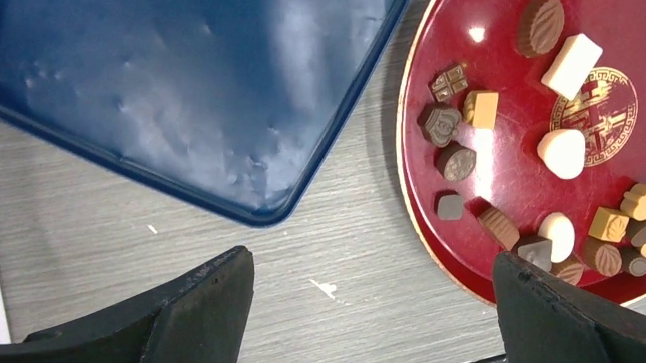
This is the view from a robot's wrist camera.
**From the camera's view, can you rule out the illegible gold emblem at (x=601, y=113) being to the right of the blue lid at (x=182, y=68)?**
No.

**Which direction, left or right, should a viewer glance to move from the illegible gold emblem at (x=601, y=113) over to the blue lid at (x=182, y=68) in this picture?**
Left.

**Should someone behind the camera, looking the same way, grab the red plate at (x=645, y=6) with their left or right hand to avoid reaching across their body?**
Right.

